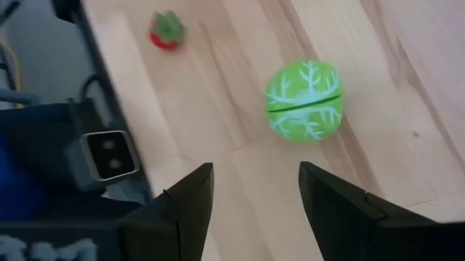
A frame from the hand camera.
Where the bright green ball is the reference, is the small red strawberry at pixel (167,32) right or left of it in the photo?
left
Would 160 millimetres of travel straight ahead put the fingertips further forward than the small red strawberry at pixel (167,32)? Write 1 for yes and 0 for no.
1
With the small red strawberry at pixel (167,32) as the fixed target, is the bright green ball moved down or up in the image?
up
Would the fingertips stop short of the bright green ball with the gripper advancing 18 millimetres? Write 1 for yes and 0 for no.
1
